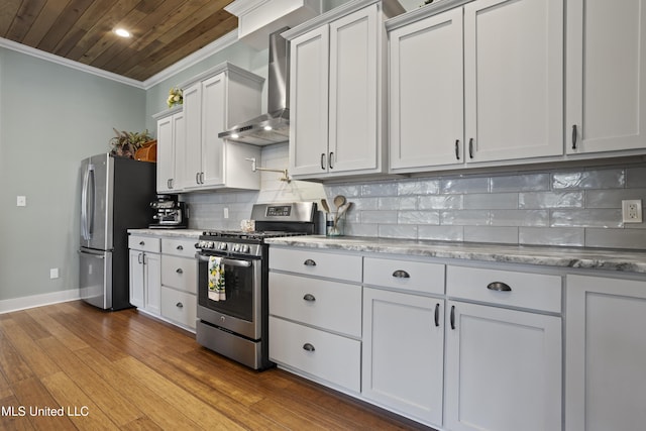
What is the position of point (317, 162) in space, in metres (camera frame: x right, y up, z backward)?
(-0.04, 0.39, -2.49)

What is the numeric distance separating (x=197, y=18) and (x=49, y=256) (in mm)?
3326

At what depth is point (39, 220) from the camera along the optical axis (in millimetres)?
4121

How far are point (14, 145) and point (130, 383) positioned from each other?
3.43 m

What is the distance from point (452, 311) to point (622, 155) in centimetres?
100

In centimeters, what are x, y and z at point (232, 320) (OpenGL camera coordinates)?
(-66, -77, -252)

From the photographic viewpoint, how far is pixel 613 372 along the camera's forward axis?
1.26 metres

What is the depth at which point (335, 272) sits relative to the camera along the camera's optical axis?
2039mm

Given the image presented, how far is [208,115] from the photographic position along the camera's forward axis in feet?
11.4

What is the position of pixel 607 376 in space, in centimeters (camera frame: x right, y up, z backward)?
(105, -60, -127)

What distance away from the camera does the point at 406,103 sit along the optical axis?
211 centimetres

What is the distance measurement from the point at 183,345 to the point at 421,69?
277cm

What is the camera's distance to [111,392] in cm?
211

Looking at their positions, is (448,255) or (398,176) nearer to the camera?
(448,255)

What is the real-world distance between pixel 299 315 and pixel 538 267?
1.39 metres

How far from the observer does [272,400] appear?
2035 millimetres

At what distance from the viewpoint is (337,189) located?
2.81 metres

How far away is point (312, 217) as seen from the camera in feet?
9.34

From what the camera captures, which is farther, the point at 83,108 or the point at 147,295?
the point at 83,108

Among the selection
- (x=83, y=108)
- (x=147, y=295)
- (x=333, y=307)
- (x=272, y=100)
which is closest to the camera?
(x=333, y=307)

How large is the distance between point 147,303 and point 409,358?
9.87 feet

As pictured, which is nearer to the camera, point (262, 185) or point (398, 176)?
point (398, 176)

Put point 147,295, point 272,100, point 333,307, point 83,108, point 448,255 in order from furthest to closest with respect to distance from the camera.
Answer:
point 83,108 → point 147,295 → point 272,100 → point 333,307 → point 448,255
